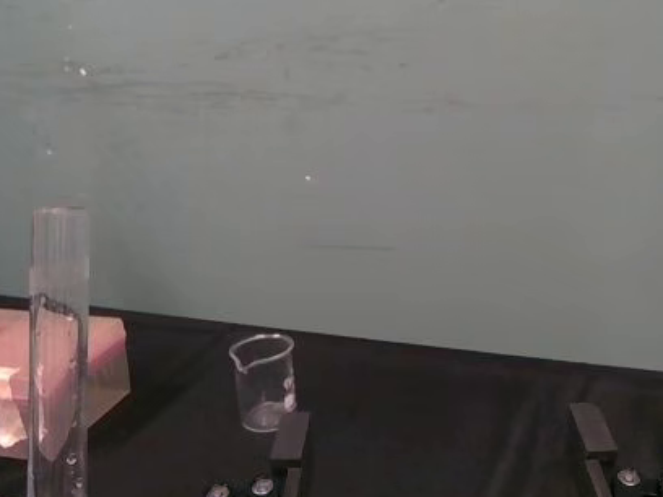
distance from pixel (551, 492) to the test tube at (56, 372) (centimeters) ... 25
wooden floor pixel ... not in this picture
